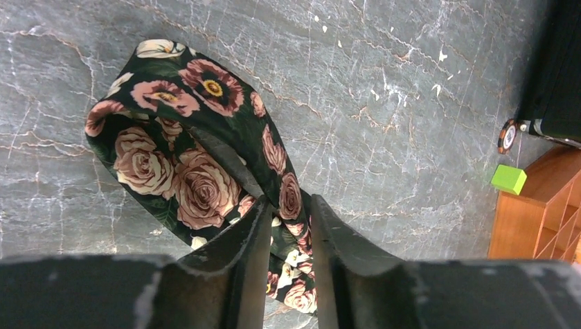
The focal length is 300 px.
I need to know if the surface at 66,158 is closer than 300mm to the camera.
Yes
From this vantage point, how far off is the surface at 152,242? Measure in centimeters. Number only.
14
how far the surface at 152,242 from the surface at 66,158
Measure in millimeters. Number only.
50
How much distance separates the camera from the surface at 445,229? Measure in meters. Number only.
0.31
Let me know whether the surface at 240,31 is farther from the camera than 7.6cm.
Yes
